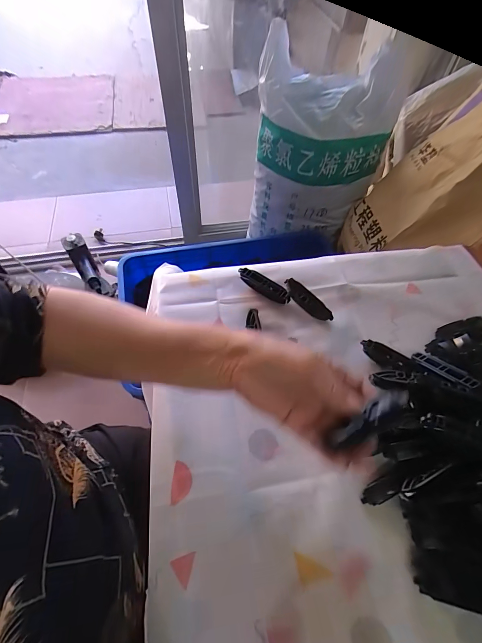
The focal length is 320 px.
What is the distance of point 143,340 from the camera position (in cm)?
28.9

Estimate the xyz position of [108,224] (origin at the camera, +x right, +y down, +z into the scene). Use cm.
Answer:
(-62.9, -46.1, 151.6)

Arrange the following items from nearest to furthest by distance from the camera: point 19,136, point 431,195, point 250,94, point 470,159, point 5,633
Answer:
1. point 5,633
2. point 470,159
3. point 431,195
4. point 19,136
5. point 250,94

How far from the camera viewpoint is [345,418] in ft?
0.845

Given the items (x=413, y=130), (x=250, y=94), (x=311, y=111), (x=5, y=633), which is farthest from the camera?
(x=250, y=94)

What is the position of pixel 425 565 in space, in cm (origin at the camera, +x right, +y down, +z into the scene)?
(16.2, 21.4, 28.0)

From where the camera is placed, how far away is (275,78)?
0.715 metres

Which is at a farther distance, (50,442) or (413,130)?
(413,130)

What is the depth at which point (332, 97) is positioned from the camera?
2.407ft

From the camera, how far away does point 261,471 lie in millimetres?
324

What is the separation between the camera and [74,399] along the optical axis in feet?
2.692

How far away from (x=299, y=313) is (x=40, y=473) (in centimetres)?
32.2

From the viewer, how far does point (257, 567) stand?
287 millimetres

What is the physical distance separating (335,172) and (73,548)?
858 millimetres

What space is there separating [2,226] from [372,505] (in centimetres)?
182.8

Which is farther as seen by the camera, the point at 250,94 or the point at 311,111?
the point at 250,94

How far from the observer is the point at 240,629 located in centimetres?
26.6

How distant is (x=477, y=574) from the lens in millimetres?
268

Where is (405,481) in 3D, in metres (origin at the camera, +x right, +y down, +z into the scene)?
(0.156, 0.152, 0.302)

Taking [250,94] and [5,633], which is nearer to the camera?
[5,633]

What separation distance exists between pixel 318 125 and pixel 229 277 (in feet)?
1.807

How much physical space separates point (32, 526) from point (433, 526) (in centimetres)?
33.0

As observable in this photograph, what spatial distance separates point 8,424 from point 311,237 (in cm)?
89.2
